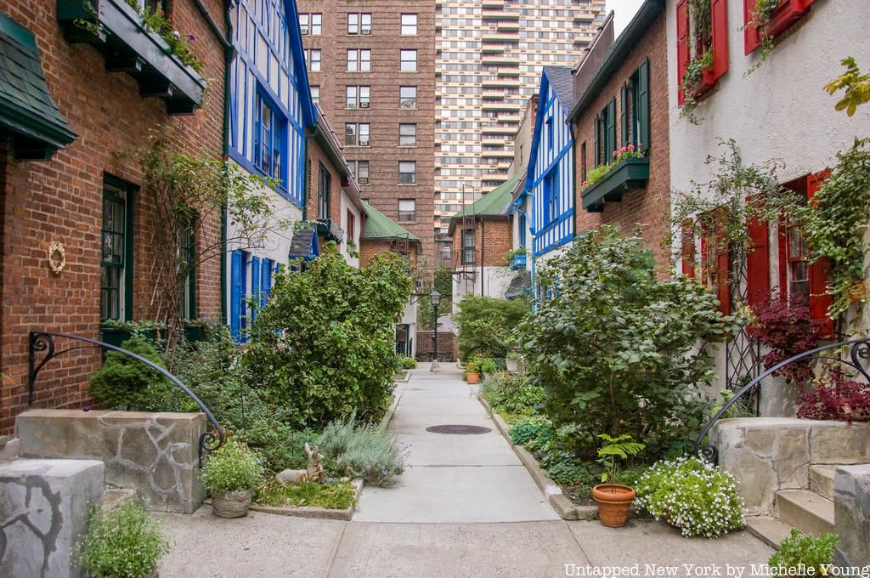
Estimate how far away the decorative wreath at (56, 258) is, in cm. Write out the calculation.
Endpoints: (56, 241), (56, 274)
Real span ≈ 30.0 cm
Span in the image = 274 − 241 = 33 px
Focal length ≈ 670 px
Depth = focal length × real span / span in the image = 670 × 30.0 / 33 = 609.1 cm
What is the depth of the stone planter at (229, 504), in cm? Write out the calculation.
Endpoints: (210, 504), (251, 503)
Real span ≈ 33.7 cm
Span in the image = √((251 − 210)² + (504 − 503)²) = 41 px
Depth = focal length × real span / span in the image = 670 × 33.7 / 41 = 550.7 cm
